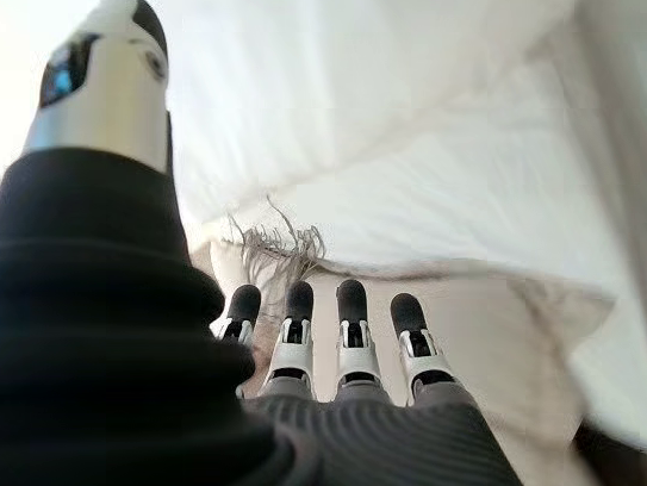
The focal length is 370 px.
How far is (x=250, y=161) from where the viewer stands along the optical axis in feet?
2.627

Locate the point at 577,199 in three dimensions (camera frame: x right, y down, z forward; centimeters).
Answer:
(23.0, -4.1, 35.3)

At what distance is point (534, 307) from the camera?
45.7 centimetres

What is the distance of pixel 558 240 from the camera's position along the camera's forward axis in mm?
389

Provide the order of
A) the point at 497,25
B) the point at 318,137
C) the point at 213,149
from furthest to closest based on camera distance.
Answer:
the point at 213,149
the point at 318,137
the point at 497,25

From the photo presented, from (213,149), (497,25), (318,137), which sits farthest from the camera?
(213,149)

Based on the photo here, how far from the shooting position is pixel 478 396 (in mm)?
486

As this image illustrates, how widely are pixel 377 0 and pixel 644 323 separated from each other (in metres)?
0.405

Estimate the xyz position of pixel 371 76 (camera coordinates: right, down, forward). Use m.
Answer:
(0.054, -0.190, 0.418)

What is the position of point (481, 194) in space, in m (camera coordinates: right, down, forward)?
(0.173, -0.054, 0.416)

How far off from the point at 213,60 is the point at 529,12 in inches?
15.88

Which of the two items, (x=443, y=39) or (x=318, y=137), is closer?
(x=443, y=39)

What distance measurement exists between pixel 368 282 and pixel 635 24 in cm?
51.5

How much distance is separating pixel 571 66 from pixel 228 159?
2.137 feet

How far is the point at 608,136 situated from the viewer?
1.134 feet

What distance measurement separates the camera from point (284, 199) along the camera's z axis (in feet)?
2.694

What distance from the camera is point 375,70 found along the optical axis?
1.337 feet

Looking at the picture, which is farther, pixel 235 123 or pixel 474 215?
pixel 235 123

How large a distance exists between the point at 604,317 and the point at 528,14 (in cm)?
30.5

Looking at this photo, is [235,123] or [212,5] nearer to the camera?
[212,5]

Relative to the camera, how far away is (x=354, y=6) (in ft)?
1.227

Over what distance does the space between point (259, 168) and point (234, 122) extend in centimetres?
13.5

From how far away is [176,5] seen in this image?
438 mm
